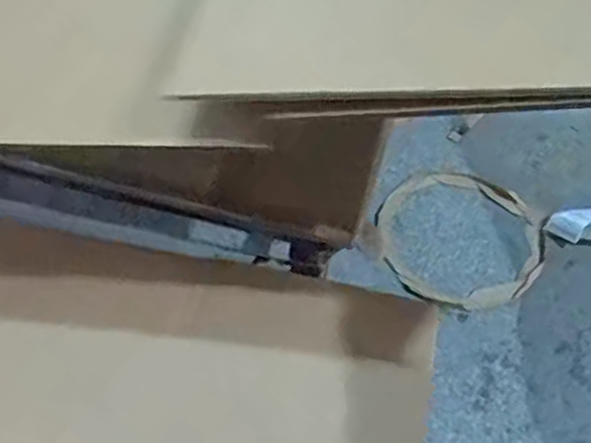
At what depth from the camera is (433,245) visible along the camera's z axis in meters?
1.607

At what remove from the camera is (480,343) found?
58.27 inches

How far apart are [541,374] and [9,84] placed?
4.064 feet

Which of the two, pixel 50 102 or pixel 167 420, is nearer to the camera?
pixel 167 420

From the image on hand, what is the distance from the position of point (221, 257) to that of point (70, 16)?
0.772 metres

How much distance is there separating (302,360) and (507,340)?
3.159ft

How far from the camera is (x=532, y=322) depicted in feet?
4.937

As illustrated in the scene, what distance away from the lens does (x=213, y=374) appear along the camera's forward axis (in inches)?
24.80

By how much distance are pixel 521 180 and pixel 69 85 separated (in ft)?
3.739

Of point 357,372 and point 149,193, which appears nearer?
point 357,372

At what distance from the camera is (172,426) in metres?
0.601

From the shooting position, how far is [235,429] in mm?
611

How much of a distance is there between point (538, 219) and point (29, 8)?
121.6cm

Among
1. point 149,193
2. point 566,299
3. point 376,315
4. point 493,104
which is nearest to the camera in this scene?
point 493,104

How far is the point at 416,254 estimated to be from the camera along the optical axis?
5.196ft

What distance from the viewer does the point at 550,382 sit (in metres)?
1.430

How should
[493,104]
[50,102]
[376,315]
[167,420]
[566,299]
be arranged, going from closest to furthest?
[493,104] < [167,420] < [376,315] < [50,102] < [566,299]

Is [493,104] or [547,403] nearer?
[493,104]

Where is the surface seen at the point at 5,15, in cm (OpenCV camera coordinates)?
(-54.6, -38.8, 126.5)

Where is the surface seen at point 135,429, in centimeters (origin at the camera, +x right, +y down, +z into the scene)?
(-14.0, 18.3, 59.2)

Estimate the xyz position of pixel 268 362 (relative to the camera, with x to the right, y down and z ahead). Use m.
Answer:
(-0.026, 0.135, 0.645)

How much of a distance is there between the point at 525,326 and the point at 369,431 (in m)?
0.984

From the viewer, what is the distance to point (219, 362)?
2.087 ft
